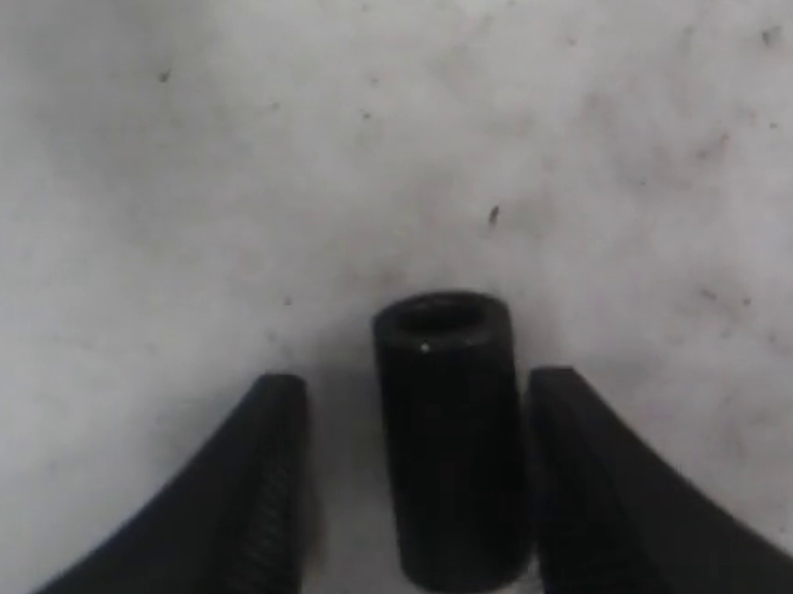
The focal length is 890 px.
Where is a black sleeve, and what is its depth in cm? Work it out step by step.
Location: (450, 439)
Opposite edges: (387, 451), (523, 436)
Size in pixels = √((523 − 387)² + (451 − 436)²) = 137 px
Actual size ≈ 1.7 cm
Distance from the camera = focal length × actual size / size in pixels = 890 × 1.7 / 137 = 11.0 cm
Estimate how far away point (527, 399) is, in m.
0.119
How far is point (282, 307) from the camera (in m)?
0.118
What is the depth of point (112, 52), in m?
0.109
